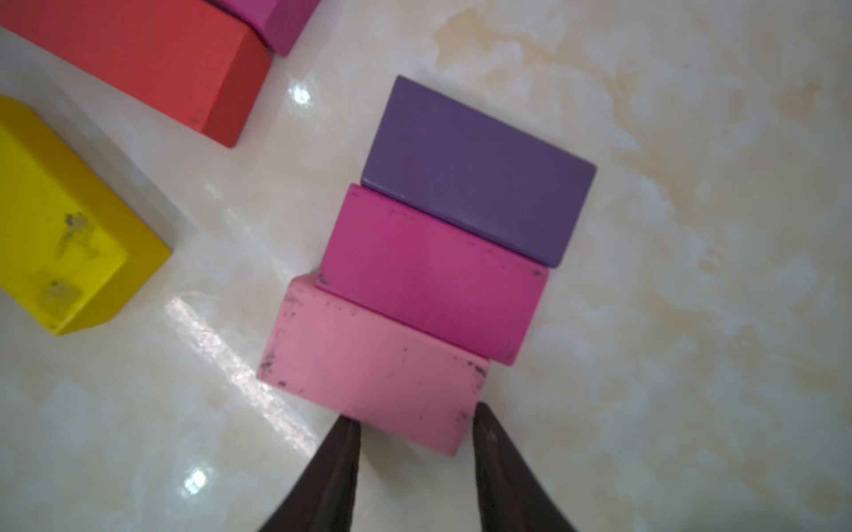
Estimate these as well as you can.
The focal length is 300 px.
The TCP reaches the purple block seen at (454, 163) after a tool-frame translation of 0.9 cm to the right, 7.3 cm up and 1.9 cm forward.
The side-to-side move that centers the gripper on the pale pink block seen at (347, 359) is 1.9 cm to the left.
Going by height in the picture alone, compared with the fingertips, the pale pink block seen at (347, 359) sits higher.
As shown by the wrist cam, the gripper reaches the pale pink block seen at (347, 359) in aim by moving up.
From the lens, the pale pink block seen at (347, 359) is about 8.1 cm away.
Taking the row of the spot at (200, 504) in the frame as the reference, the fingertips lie above it.
